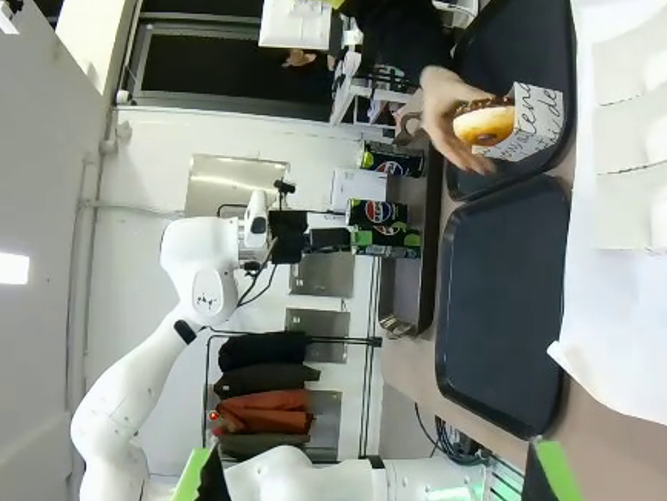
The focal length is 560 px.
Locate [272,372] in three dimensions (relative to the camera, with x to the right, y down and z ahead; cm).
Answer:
(-43.6, 86.0, 386.2)

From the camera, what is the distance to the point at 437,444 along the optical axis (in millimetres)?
1047

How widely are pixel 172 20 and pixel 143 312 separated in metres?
2.404

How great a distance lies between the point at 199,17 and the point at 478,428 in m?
4.452

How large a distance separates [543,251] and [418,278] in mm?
431

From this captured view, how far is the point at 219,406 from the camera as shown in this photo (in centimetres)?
380.4

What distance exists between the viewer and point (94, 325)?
159.18 inches

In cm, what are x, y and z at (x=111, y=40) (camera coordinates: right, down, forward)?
(-166.0, -158.6, 374.5)

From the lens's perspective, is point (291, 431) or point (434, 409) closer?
point (434, 409)

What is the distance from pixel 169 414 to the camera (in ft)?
13.409

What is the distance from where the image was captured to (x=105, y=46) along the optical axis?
3.738 m

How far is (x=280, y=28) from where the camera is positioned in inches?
105.04

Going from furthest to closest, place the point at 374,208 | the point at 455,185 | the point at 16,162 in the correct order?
the point at 16,162 → the point at 374,208 → the point at 455,185

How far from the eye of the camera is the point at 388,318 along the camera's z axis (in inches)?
43.94

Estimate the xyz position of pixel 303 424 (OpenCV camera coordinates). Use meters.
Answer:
(-0.226, 1.261, 3.897)

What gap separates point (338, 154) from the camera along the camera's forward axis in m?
4.346

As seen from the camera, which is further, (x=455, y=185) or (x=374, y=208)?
(x=374, y=208)

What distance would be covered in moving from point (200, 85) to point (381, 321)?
12.149 feet

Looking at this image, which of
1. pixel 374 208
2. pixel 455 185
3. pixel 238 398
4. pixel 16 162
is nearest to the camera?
pixel 455 185

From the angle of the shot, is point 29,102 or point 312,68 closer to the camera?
point 29,102

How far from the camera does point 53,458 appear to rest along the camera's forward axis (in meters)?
3.246

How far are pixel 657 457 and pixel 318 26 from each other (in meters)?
2.692

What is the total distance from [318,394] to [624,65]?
3967 mm
